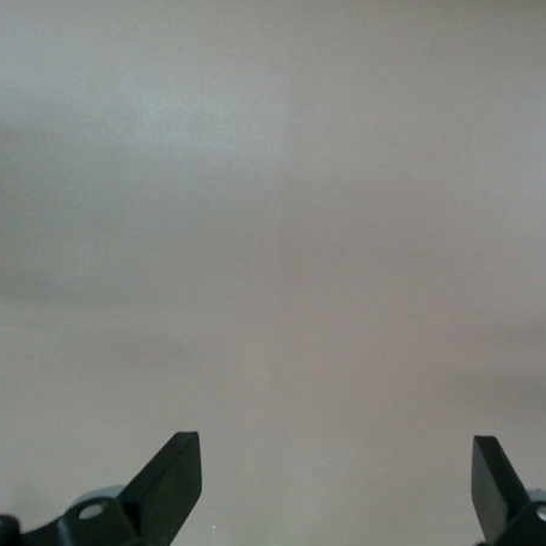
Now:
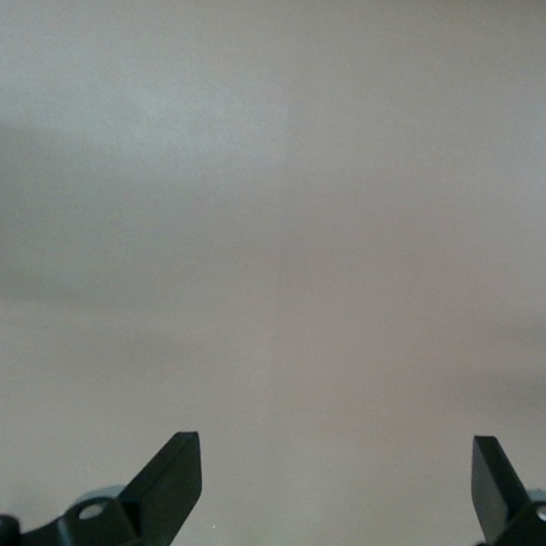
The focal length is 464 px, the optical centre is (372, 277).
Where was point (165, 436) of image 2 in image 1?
[165, 436]
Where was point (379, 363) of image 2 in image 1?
[379, 364]
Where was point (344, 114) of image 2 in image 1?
[344, 114]
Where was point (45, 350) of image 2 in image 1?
[45, 350]
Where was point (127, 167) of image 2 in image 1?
[127, 167]
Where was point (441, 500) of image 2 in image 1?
[441, 500]
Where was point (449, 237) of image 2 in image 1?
[450, 237]
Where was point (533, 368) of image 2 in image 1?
[533, 368]
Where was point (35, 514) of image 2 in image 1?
[35, 514]
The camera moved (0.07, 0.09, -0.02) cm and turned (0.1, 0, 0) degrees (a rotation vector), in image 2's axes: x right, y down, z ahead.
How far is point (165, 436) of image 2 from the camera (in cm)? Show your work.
Same point in image 1: (165, 436)
Lens distortion: small
With the camera's turn undone = (165, 436) rotated by (-0.1, 0, 0) degrees = (165, 437)
Shift in y = 437 − 436 = 1 px, too small to triangulate
Estimated depth ≈ 62.3 cm
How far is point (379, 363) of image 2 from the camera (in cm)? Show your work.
Same point in image 1: (379, 364)
Lens distortion: small
With the camera's turn undone = (379, 364) rotated by (-0.1, 0, 0) degrees = (379, 365)
Shift in y = 365 − 363 = 2 px, too small to triangulate
Estimated depth ≈ 59.8 cm
